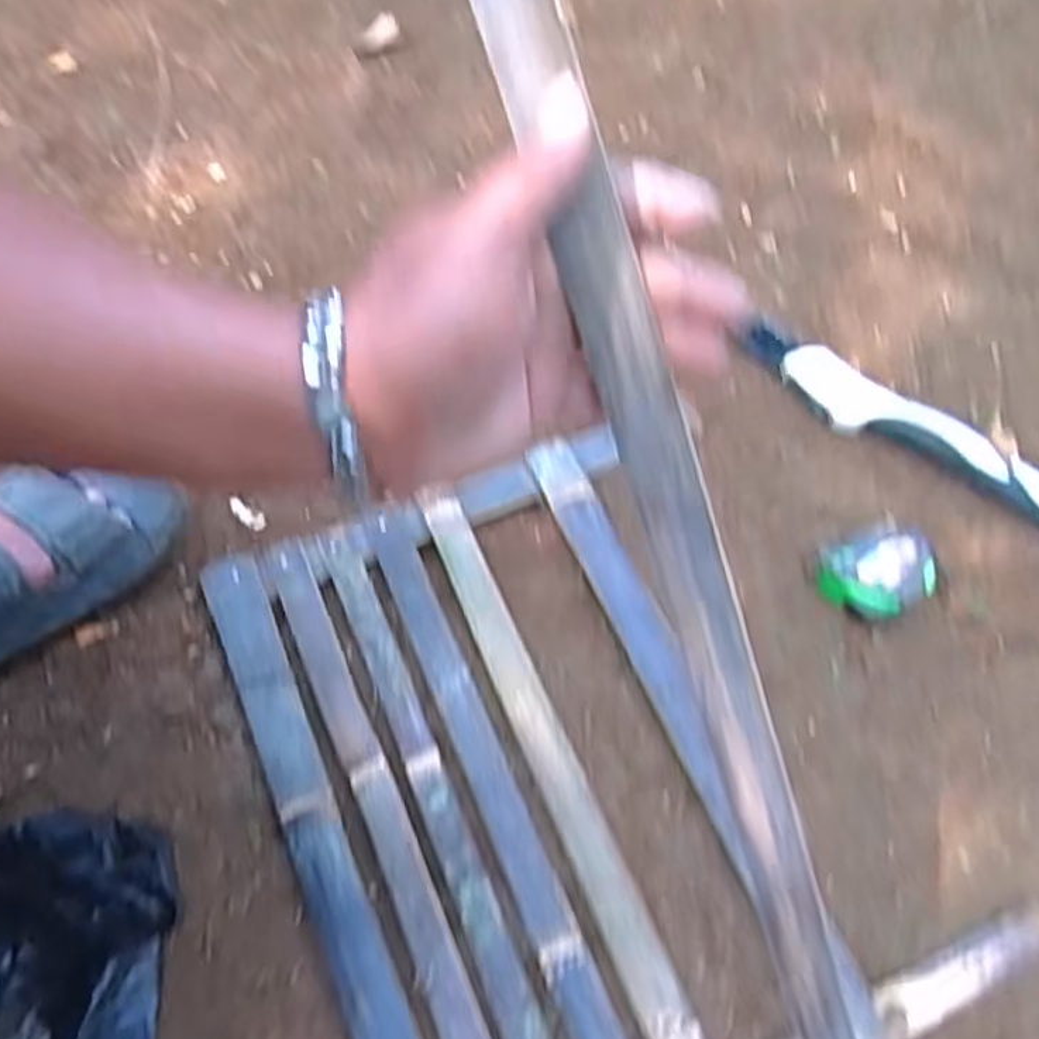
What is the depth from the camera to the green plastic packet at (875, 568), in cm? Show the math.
Edges: (813, 574), (938, 574)
Actual size across the line of sight ≈ 9.3 cm
Apparent size = 938 - 813 = 125 px
Focal length ≈ 920 px
Depth = focal length · actual size / apparent size = 920 · 9.3 / 125 = 68.4 cm
